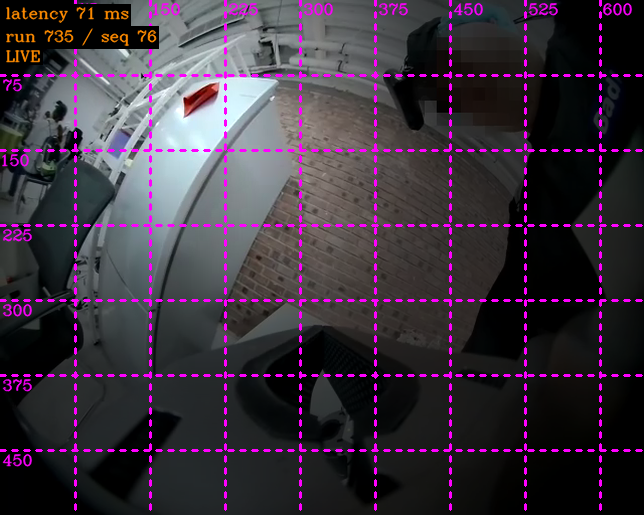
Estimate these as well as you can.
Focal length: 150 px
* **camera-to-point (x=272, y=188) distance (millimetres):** 759
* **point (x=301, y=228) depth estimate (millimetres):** 909
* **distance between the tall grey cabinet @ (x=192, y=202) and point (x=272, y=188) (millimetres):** 469
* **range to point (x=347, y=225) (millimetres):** 899
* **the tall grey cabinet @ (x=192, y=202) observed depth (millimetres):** 352
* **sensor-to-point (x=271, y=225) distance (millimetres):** 917
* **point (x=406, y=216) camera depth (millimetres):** 891
